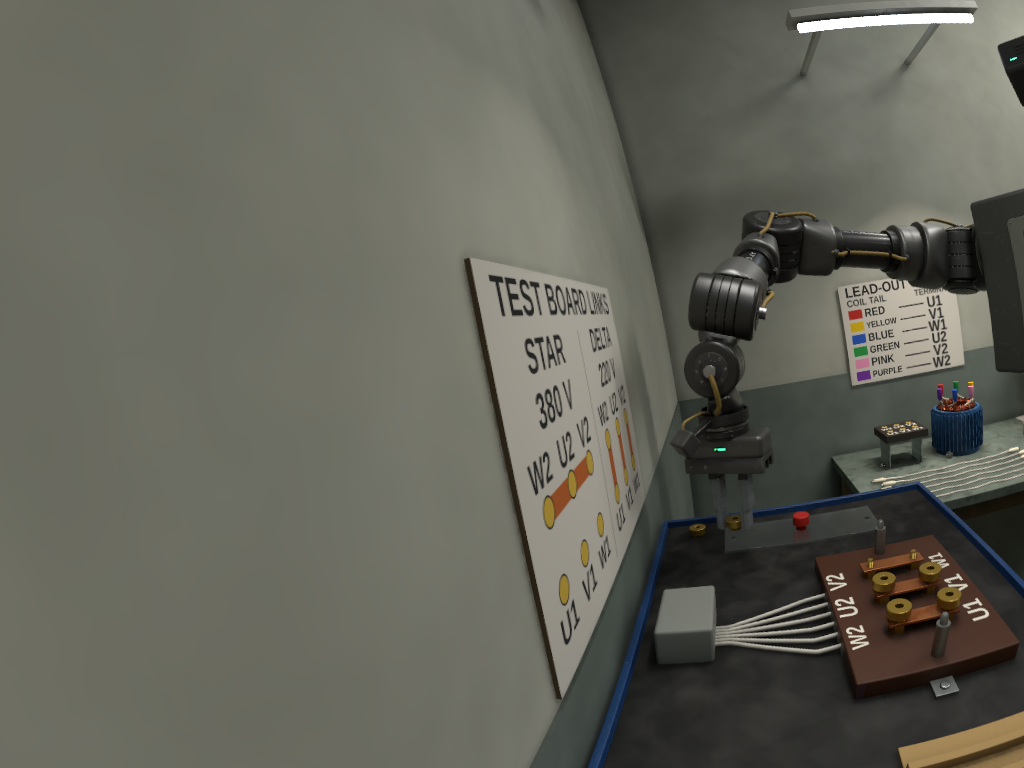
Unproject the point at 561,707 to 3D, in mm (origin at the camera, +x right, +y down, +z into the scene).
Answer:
(35, 230, 308)

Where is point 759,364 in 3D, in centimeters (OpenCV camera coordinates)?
(74.8, -5.9, 140.3)

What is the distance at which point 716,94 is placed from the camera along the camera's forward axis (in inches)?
51.98

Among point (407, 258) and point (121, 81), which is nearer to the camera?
point (121, 81)

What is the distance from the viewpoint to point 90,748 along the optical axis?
0.06 m

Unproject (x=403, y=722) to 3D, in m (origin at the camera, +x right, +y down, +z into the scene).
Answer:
(-0.043, 0.135, 0.167)

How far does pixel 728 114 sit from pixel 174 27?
63.38 inches

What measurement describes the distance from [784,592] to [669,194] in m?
1.25

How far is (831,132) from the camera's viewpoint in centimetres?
120.5

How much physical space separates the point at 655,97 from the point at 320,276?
1591mm

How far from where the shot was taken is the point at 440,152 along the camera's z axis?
28.1 centimetres

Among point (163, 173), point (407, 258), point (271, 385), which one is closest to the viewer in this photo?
point (163, 173)

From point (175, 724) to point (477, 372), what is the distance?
225 millimetres

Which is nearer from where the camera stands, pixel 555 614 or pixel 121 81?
pixel 121 81

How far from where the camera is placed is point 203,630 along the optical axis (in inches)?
4.16

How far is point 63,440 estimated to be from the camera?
0.268 feet

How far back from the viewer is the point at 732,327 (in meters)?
0.56

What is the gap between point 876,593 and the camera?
393 millimetres

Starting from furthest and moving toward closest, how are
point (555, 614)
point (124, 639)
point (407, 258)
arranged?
point (555, 614), point (407, 258), point (124, 639)

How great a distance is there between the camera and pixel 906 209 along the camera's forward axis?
3.776 feet

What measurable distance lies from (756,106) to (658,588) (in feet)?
4.70

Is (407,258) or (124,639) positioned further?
(407,258)

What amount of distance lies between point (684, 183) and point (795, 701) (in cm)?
142.6
